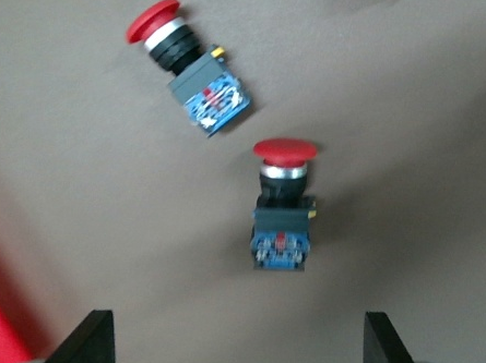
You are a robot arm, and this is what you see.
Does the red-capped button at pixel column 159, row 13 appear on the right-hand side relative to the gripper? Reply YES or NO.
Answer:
NO
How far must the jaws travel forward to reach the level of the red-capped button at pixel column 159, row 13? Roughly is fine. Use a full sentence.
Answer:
Depth-wise, along the approach, the red-capped button at pixel column 159, row 13 lies in front of the fingers by 3 in.
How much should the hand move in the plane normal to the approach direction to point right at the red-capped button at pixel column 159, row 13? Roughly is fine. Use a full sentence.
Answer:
The in-plane displacement from the gripper axis to the red-capped button at pixel column 159, row 13 amounts to 2 in to the left and 5 in up.
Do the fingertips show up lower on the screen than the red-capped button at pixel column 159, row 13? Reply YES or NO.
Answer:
YES.
